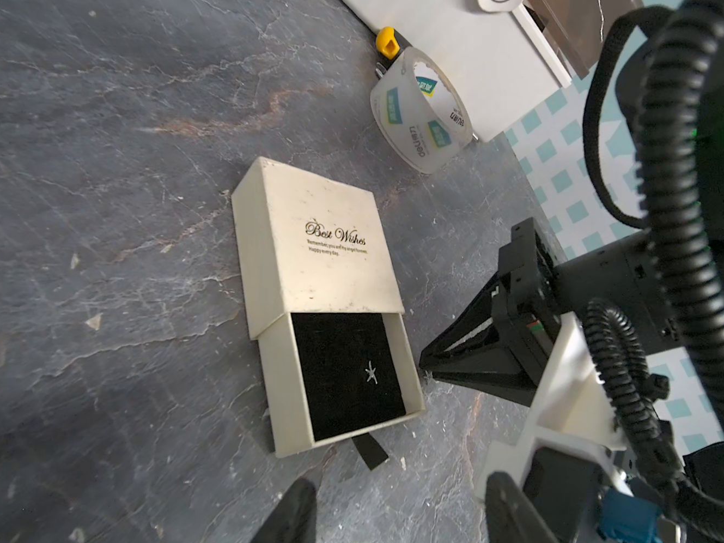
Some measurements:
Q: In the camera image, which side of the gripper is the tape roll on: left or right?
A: Right
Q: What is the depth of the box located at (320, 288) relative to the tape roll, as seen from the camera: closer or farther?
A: Closer
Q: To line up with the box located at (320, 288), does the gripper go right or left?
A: Left
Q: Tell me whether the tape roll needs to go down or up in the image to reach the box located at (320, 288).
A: Down
